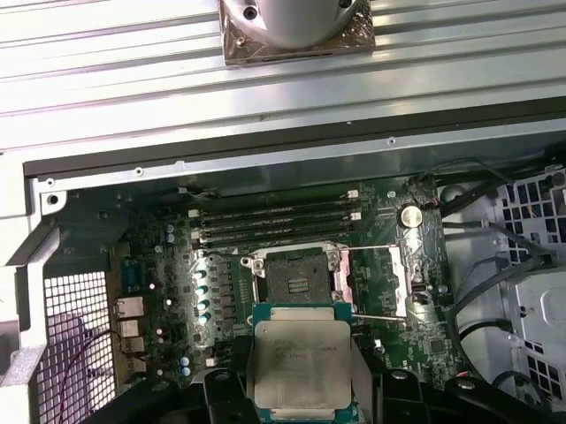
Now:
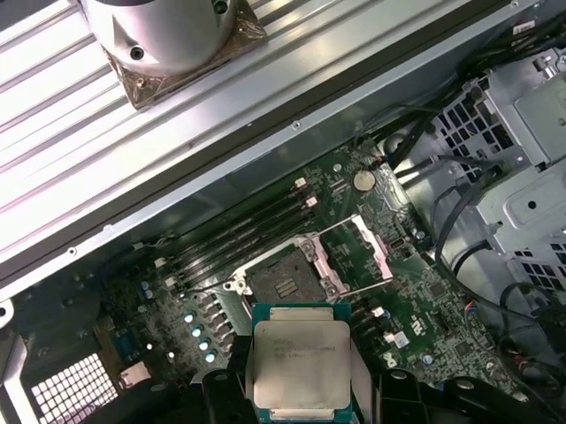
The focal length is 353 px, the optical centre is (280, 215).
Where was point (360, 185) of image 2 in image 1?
[406, 219]
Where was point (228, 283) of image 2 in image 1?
[246, 259]
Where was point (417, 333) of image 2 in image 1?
hidden
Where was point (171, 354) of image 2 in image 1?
[168, 301]
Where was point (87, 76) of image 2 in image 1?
[193, 15]
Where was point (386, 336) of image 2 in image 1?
hidden
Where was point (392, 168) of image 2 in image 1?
[441, 216]
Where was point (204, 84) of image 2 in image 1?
[295, 67]
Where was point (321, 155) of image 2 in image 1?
[380, 176]
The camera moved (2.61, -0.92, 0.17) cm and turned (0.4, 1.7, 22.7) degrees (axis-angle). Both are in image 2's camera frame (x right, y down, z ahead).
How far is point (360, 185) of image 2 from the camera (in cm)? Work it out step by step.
In image 1: (406, 219)
Lens distortion: small
Corrected for the turn = (406, 219) rotated by (-0.4, -1.7, -22.7) degrees = (387, 175)
Shift in x = 387 - 360 = 27 px
Pixels from centre = 387 - 280 = 107 px
Depth = (focal length × move right - pixels from centre × move ahead) / shift = (353 × 2.61 - 107 × 0.17) / 27 = (921.33 - 18.19) / 27 = 903.14 / 27 = 33.4 cm
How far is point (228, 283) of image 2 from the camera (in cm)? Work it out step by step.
In image 1: (246, 259)
Lens distortion: small
Corrected for the turn = (246, 259) rotated by (-0.4, -1.7, -22.7) degrees = (256, 273)
Shift in x = 256 - 228 = 28 px
Pixels from centre = 256 - 280 = -24 px
Depth = (focal length × move right - pixels from centre × move ahead) / shift = (353 × 2.61 - (-24) × 0.17) / 28 = (921.33 - (-4.08)) / 28 = 925.41 / 28 = 33.1 cm
